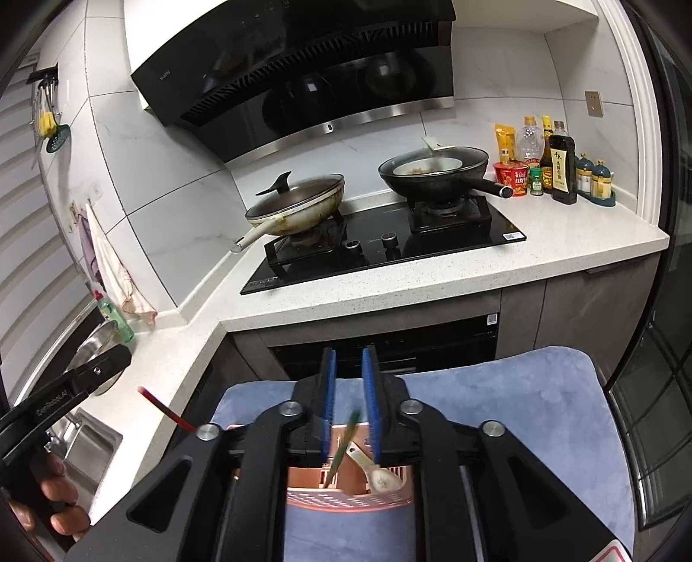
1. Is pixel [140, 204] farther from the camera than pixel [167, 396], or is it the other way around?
pixel [140, 204]
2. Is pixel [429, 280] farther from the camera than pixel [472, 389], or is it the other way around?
pixel [429, 280]
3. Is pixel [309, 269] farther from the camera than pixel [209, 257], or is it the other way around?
pixel [209, 257]
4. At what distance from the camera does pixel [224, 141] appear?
approx. 79.2 centimetres
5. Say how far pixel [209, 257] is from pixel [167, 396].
approx. 51.6 centimetres
